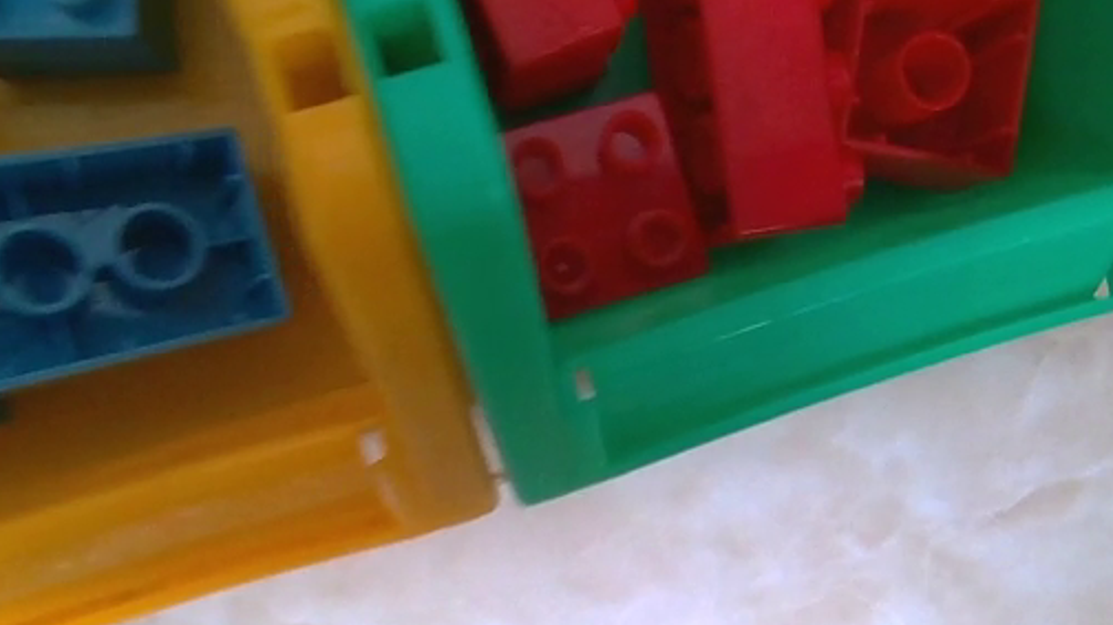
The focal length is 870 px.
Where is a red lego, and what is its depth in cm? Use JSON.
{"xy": [608, 213], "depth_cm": 14.2}
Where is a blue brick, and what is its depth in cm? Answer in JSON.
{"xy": [54, 266], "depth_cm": 12.6}
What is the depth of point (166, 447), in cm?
12.7
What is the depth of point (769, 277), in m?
0.13
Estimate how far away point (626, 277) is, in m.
0.14
